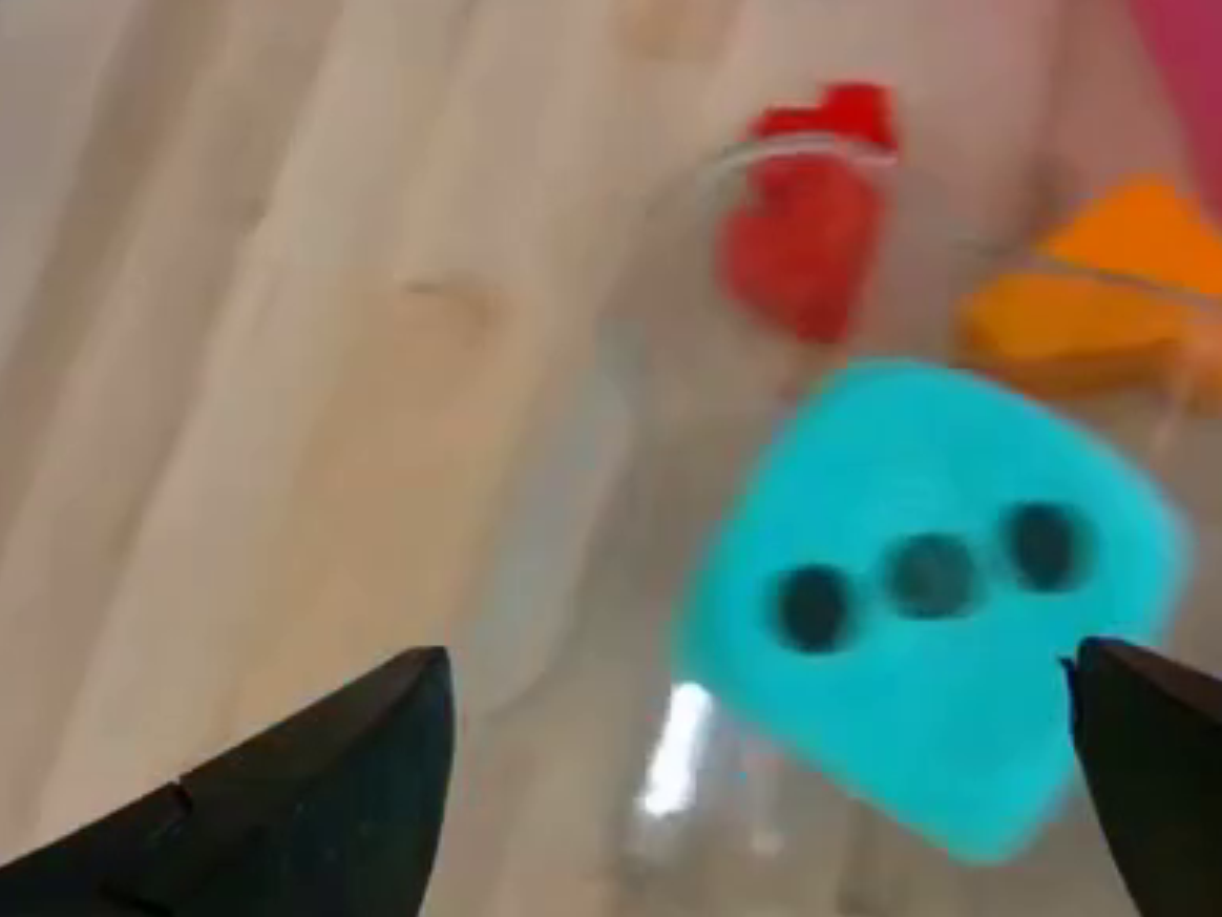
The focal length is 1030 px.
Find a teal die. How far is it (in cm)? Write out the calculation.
Pixel: (930, 597)
Edges: (825, 769), (1042, 411)
Apparent size = √((1042 - 825)² + (769 - 411)²) = 419 px
True size ≈ 7.9 cm
Distance = focal length · true size / apparent size = 1030 · 7.9 / 419 = 19.4 cm
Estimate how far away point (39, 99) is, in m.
0.353
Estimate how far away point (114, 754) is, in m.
0.290
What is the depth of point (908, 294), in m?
0.295
